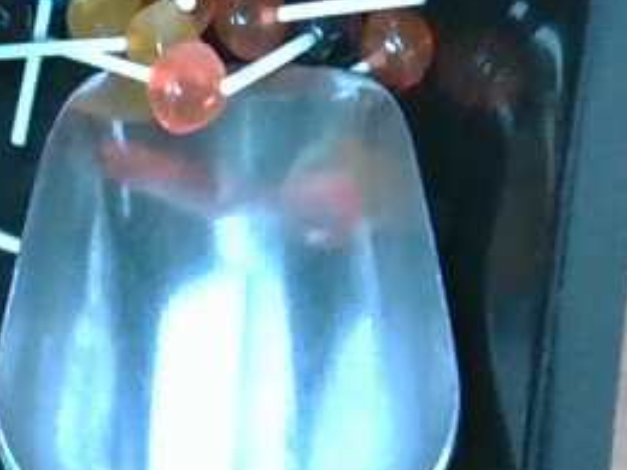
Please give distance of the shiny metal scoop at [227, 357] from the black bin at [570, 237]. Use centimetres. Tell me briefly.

Roughly 4.2 centimetres.

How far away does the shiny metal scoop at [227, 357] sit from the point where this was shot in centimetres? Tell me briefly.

Maybe 11.7 centimetres.

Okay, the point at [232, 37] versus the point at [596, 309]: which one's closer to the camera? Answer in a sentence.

It's the point at [596, 309].

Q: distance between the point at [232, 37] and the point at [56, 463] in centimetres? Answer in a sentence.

They're about 9.2 centimetres apart.

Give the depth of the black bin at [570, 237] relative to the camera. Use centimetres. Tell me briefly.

Around 10.9 centimetres.

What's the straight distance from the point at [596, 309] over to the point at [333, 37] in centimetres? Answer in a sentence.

I get 8.8 centimetres.

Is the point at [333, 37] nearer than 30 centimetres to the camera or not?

Yes.

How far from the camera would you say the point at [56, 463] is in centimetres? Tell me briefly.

10.7 centimetres from the camera.

